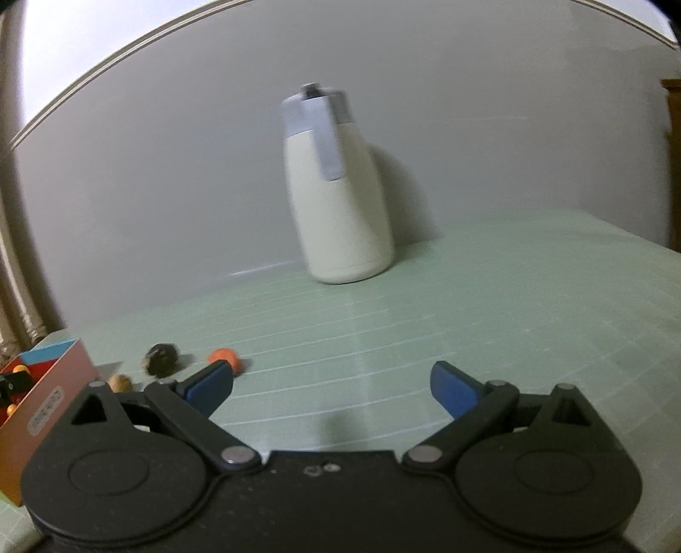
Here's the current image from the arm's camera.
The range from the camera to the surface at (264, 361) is 299 mm.
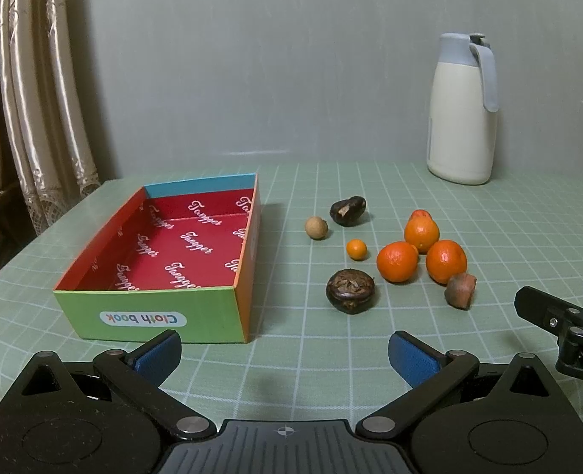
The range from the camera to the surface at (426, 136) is 590 mm.
